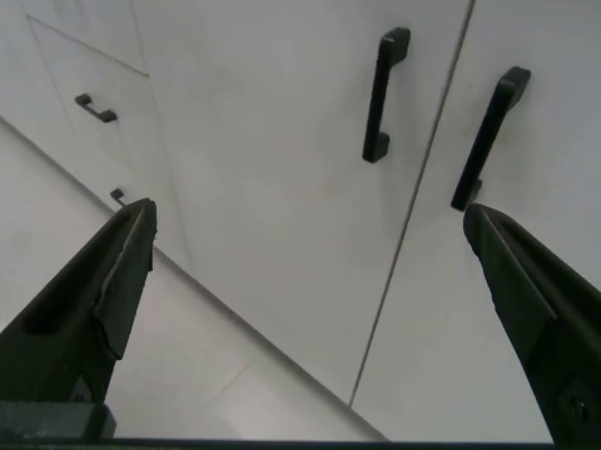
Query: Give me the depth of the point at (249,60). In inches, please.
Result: About 16 in
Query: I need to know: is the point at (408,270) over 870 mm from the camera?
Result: No
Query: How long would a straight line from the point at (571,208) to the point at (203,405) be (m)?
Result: About 0.71 m
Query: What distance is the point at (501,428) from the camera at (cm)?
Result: About 44 cm
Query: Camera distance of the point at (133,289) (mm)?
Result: About 98 mm
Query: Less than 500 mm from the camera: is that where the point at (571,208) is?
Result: Yes
